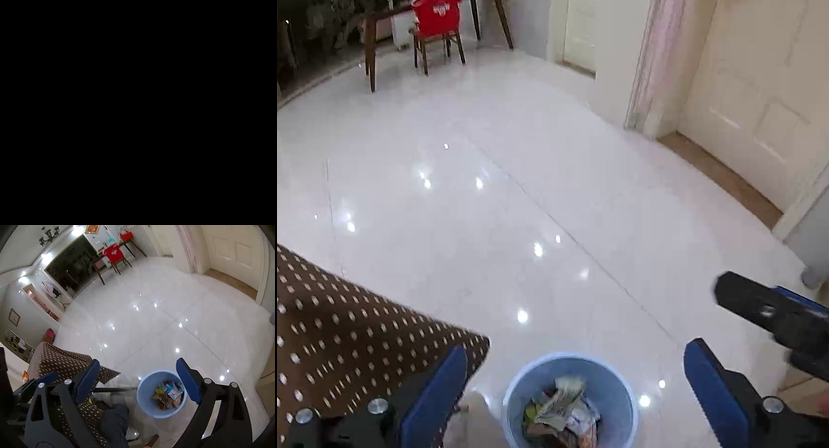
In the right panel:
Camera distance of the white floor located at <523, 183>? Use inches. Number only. 48.1
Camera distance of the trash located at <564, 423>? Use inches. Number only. 21.6
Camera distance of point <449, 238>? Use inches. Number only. 40.3
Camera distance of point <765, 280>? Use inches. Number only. 37.1
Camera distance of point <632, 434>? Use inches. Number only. 17.0
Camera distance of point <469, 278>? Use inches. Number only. 36.1
